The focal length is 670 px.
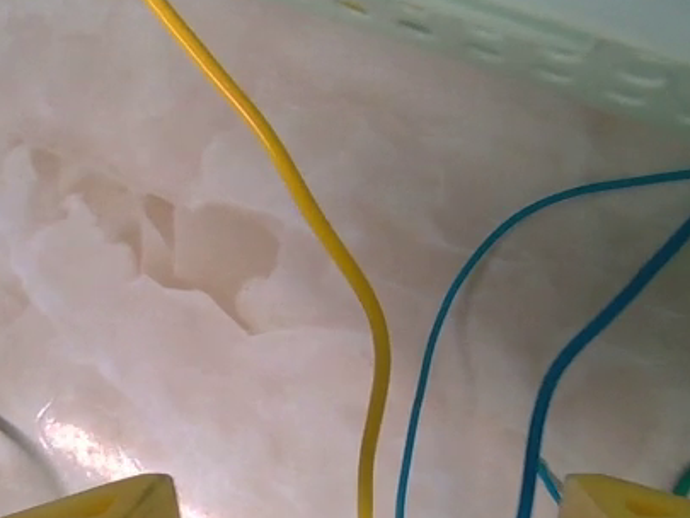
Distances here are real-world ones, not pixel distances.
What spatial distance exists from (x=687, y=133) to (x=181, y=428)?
0.14 m

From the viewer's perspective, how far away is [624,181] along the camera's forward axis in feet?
0.50

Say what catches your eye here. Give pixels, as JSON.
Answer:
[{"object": "yellow cable", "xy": [380, 334]}]

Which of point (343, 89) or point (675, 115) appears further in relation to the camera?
point (343, 89)

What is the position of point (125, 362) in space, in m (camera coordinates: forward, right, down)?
(0.177, -0.057, 0.027)

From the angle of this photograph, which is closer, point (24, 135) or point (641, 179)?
point (641, 179)

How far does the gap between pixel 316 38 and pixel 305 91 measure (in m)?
0.01

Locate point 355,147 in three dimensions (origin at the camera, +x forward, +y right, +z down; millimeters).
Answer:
(166, 3, -28)

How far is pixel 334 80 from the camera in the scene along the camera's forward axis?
0.550ft

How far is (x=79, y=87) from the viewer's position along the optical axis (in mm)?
182

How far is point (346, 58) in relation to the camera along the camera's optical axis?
0.548 feet

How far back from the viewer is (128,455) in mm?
175

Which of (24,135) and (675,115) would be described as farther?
(24,135)

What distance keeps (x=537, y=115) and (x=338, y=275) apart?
2.41 inches

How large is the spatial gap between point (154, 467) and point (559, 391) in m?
0.10

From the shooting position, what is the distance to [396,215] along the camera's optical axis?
163 mm

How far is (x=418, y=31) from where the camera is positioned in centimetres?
14.4

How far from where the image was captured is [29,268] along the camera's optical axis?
18.3cm
